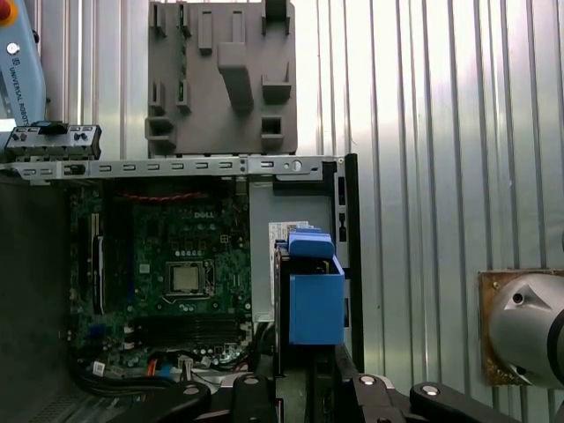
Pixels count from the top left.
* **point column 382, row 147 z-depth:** 497 mm.
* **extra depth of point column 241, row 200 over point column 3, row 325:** 122 mm.
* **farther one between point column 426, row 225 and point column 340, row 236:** Point column 426, row 225.
